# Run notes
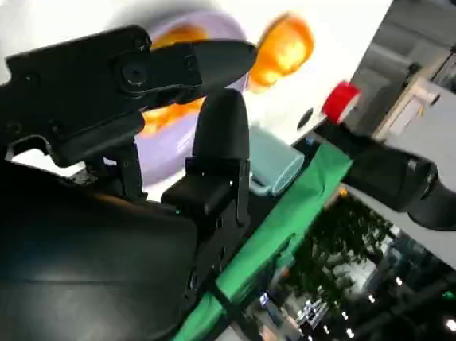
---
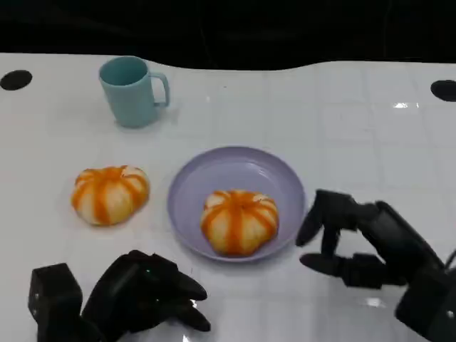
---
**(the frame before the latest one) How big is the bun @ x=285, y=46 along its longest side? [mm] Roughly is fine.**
102 millimetres

